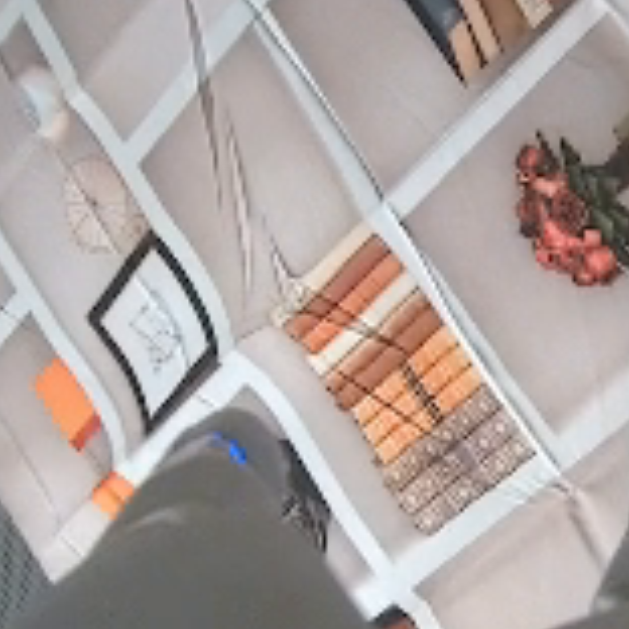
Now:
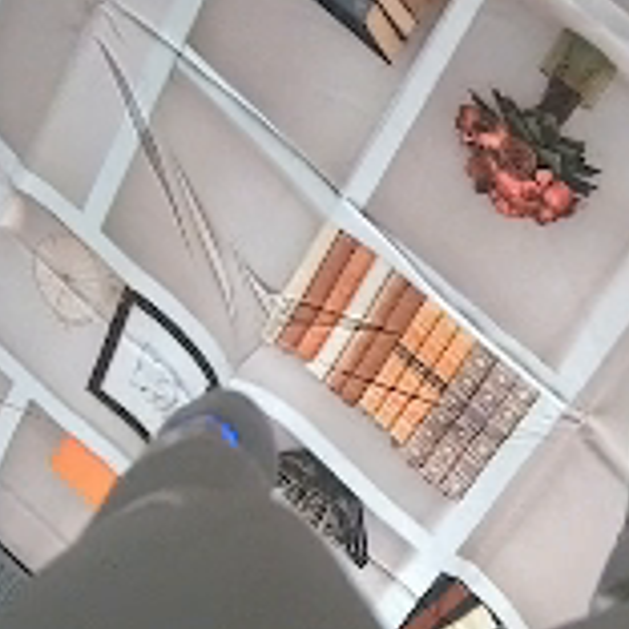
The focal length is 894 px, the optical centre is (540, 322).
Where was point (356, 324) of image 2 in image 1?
[368, 331]
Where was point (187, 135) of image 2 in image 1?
[246, 97]
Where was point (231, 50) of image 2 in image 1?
[310, 26]
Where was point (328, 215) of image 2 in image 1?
[366, 216]
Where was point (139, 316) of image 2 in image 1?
[155, 261]
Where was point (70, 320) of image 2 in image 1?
[87, 246]
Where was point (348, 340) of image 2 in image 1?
[356, 345]
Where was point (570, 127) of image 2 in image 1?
out of view
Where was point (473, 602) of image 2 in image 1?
out of view
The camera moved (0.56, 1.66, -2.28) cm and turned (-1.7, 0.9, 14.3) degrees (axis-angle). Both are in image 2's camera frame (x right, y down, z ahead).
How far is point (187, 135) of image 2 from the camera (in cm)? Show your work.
Same point in image 1: (246, 97)
Lens distortion: small, but non-square pixels can throw off triangulation
Depth by eye ≈ 63.1 cm
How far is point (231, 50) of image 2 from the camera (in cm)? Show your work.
Same point in image 1: (310, 26)
Lens distortion: small, but non-square pixels can throw off triangulation
Depth by eye ≈ 60.8 cm
